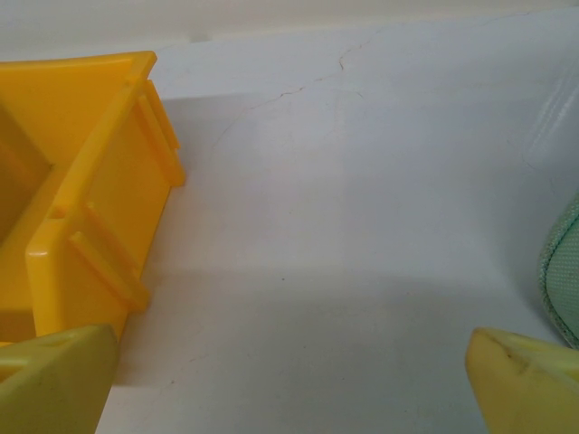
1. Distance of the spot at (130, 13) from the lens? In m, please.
~0.395 m
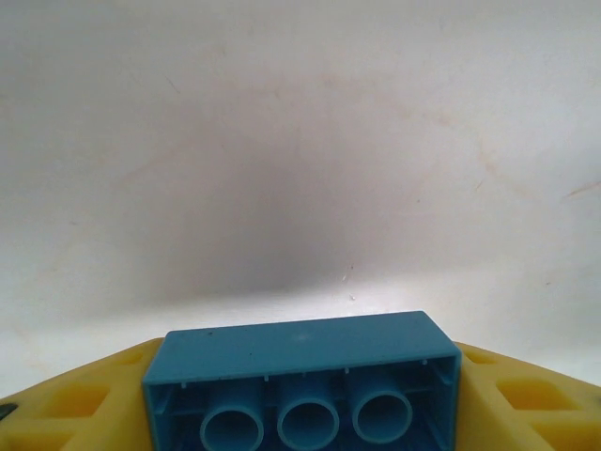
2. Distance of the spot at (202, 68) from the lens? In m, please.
~0.124 m
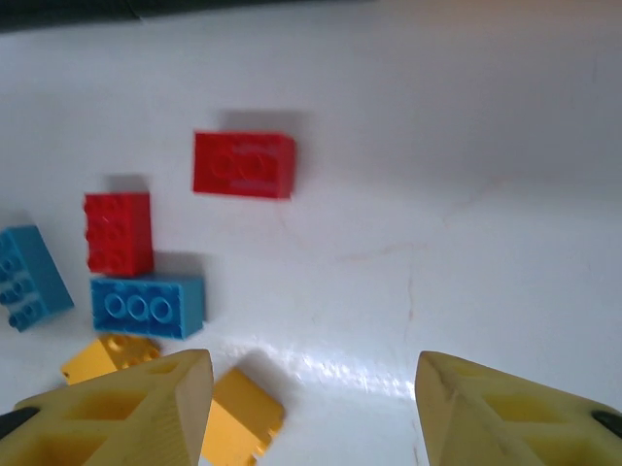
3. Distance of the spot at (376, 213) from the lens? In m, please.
~0.191 m
